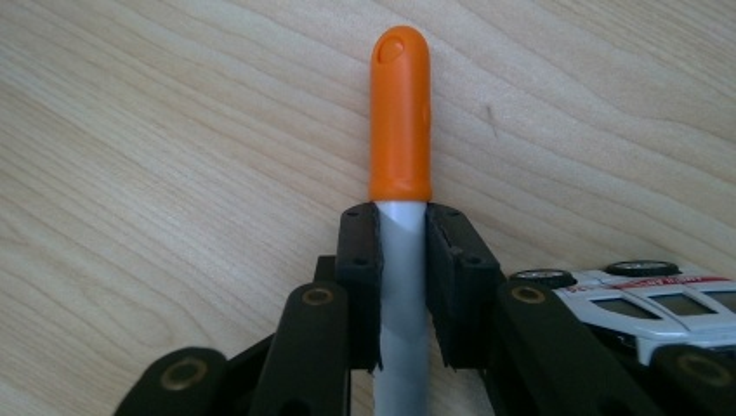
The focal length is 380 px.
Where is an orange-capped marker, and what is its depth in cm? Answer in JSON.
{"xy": [400, 122], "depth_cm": 8.4}
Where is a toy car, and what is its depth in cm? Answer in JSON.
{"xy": [641, 300], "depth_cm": 7.1}
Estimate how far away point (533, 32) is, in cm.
11.3
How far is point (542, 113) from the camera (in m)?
0.112
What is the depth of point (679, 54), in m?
0.113
